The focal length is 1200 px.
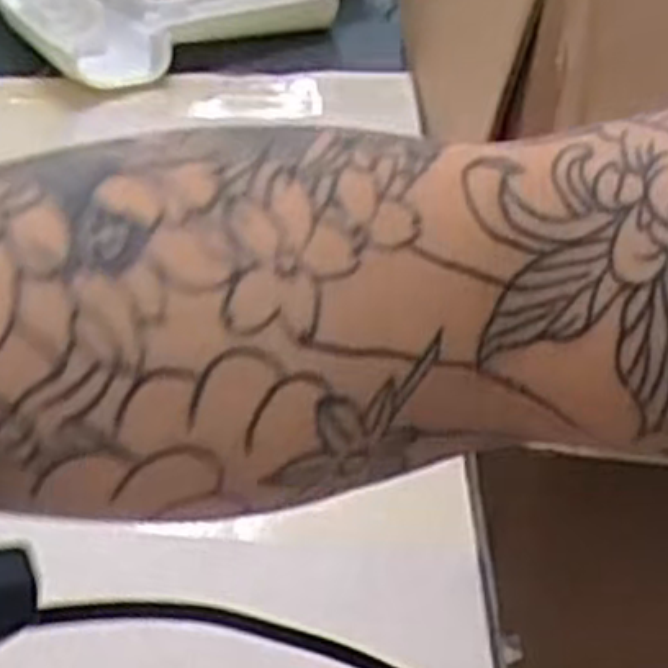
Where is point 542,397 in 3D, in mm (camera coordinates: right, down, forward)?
(47, 15, 280)

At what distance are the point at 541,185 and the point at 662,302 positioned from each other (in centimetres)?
4.0

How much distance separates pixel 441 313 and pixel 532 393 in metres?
0.031

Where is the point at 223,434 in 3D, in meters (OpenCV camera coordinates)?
(-0.023, 0.021, 0.245)

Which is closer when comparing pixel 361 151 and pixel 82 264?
pixel 82 264

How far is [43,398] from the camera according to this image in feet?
0.728

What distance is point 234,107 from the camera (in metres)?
0.739

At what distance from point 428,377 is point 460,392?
11 mm

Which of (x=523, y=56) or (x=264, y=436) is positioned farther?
(x=523, y=56)

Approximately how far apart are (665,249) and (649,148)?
0.95 inches

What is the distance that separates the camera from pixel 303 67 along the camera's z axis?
0.745 meters

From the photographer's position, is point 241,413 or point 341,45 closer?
point 241,413

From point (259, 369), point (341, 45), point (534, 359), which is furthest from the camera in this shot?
point (341, 45)

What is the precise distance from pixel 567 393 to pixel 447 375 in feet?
0.089

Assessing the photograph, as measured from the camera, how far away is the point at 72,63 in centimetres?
73.1

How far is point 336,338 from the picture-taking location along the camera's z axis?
253 millimetres

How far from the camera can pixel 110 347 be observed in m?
0.226

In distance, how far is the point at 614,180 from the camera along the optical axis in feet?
0.866

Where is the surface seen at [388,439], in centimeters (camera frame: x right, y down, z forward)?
(1.2, 2.4, 27.3)

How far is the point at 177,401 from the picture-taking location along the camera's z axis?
0.776 feet

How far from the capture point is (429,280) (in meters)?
0.265

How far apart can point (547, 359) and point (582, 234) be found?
0.028m

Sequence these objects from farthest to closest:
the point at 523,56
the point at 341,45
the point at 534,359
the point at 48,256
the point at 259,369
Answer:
1. the point at 341,45
2. the point at 523,56
3. the point at 534,359
4. the point at 259,369
5. the point at 48,256
